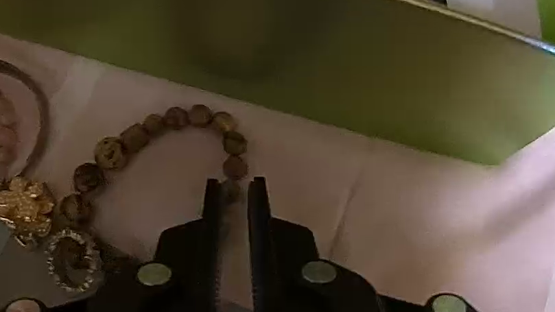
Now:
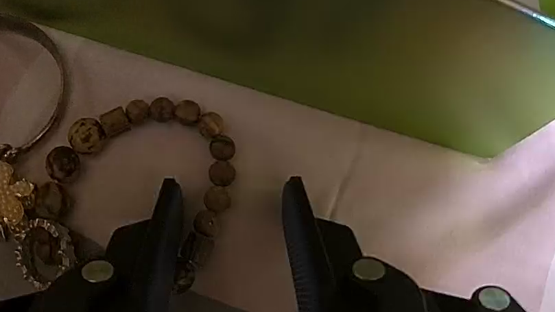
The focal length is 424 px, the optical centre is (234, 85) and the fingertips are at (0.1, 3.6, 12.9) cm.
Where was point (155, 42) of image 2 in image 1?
[169, 65]
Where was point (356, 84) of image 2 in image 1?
[362, 103]
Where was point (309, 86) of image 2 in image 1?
[316, 103]
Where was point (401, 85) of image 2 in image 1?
[403, 103]
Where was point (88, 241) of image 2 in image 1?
[110, 247]
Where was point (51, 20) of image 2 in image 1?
[71, 46]
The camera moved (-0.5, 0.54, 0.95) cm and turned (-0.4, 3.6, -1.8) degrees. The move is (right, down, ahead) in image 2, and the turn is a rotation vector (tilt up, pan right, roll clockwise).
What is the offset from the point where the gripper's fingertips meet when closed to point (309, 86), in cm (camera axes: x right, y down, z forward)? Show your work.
In image 1: (316, 103)
Lens distortion: small
Without the rotation = (316, 103) rotated by (0.4, -3.6, 1.8) degrees = (288, 102)
Disparity in x = 288 - 309 = -21 px
Pixels from centre = 288 - 234 = 54 px
Depth = (focal length * move right - pixels from centre * move ahead) / disparity = (424 * (-0.5) - 54 * 0.95) / (-21) = (-212 - 51.3) / (-21) = -263.3 / (-21) = 12.5 cm
Right of the camera = (x - centre x) * depth / focal length = (309 - 234) * 12.5 / 424 = 2.2 cm
Down from the camera = (y - centre y) * depth / focal length = (86 - 85) * 12.5 / 424 = 0.0 cm
From the fingertips = (right, down, depth) - fingertips = (2.2, 0.0, 12.5) - (0.1, 3.6, 12.9) = (2.1, -3.6, -0.4) cm
Is that point where the fingertips would close? no
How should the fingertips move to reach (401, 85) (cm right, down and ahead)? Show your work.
In image 1: (403, 103)
Lens distortion: small
Without the rotation = (403, 103) rotated by (0.4, -3.6, 1.8) degrees = (372, 104)
Disparity in x = 372 - 401 = -29 px
Pixels from centre = 372 - 234 = 138 px
Depth = (focal length * move right - pixels from centre * move ahead) / disparity = (424 * (-0.5) - 138 * 0.95) / (-29) = (-212 - 131.1) / (-29) = -343.1 / (-29) = 11.8 cm
Right of the camera ≈ 4.9 cm
Down from the camera ≈ 0.0 cm
From the fingertips = (right, down, depth) - fingertips = (4.9, 0.0, 11.8) - (0.1, 3.6, 12.9) = (4.8, -3.6, -1.1) cm
Is that point where the fingertips would close? no
